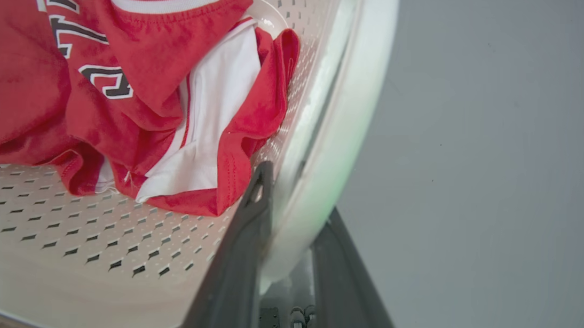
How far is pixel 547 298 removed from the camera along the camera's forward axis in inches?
14.46

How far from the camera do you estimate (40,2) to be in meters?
0.168

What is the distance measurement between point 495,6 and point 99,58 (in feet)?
1.802

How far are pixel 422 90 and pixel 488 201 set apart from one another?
17.9 cm

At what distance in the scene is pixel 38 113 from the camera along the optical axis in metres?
0.170

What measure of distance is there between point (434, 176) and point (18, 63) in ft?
1.463

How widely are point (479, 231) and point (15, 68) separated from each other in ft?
1.699

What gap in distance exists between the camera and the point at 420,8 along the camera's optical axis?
0.407m

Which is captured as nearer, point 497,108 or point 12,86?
point 12,86

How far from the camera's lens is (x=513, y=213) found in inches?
14.53

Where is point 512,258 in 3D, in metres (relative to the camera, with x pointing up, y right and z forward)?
(-0.130, 0.303, 0.368)

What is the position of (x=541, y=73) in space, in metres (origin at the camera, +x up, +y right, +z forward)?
(0.145, 0.399, 0.414)

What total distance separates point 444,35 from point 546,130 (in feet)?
0.703

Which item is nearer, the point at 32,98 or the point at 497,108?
the point at 32,98

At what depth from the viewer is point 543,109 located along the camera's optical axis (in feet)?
1.342

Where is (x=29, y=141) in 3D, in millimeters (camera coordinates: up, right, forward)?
(16, -190, 175)

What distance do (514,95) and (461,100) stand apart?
9.3 cm

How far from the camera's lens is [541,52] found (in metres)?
0.415

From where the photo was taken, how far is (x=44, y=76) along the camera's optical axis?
0.563 ft

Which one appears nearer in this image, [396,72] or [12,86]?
[12,86]

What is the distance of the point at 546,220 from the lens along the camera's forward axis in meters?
0.371
